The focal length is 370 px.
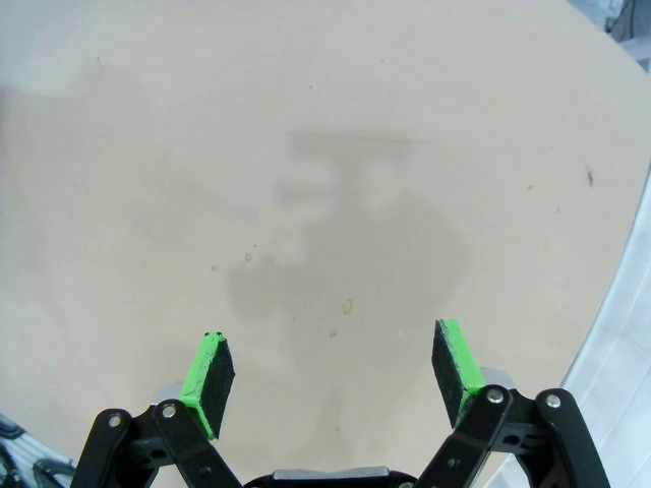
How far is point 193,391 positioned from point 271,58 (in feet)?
0.693

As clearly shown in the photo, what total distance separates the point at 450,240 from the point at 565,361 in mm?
183

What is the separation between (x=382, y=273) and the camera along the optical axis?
10.28 inches

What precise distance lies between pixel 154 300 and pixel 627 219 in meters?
0.418

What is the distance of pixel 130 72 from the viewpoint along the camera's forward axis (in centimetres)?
21.9

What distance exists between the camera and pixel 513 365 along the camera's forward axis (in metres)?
0.287

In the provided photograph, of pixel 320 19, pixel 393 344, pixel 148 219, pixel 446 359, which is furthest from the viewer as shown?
pixel 393 344

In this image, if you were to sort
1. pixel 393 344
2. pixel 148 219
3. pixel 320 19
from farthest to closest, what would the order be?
1. pixel 393 344
2. pixel 148 219
3. pixel 320 19

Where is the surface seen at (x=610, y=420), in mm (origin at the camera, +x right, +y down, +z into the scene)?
(376, 224, 344)

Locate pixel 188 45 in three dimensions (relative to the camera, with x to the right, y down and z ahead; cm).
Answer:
(-9.6, -14.4, 21.8)

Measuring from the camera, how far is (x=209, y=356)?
12.1 cm

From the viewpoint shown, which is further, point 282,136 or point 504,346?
point 504,346

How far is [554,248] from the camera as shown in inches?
10.42

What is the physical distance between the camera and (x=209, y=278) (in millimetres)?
255

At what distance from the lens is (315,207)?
248mm

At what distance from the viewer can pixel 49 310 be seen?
252mm

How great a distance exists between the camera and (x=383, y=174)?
246 millimetres

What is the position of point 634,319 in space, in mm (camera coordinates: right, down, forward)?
(393, 88, 347)

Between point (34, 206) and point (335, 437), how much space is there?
322 millimetres

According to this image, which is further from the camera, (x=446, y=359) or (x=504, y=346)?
(x=504, y=346)

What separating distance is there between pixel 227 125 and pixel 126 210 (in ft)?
0.316

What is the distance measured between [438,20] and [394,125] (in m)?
0.090
